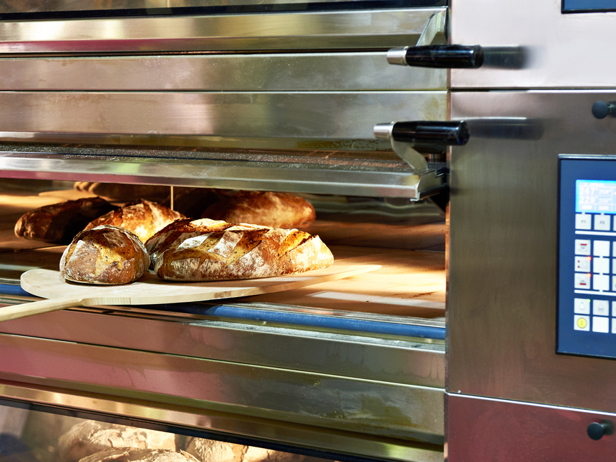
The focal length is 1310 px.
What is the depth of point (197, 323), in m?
2.15
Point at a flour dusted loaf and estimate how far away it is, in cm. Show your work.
Pixel: (233, 251)
Opposite edges: (147, 248), (333, 257)
Span in the image = sqrt((333 - 147)**2 + (257 - 248)**2) = 186 px
Physical span ~ 33.4 cm
Depth = focal length * physical span / span in the image = 1310 * 33.4 / 186 = 235.2 cm
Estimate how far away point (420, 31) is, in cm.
190.2
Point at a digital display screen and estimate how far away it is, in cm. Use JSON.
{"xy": [603, 196], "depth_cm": 180.4}
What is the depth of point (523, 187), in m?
1.86
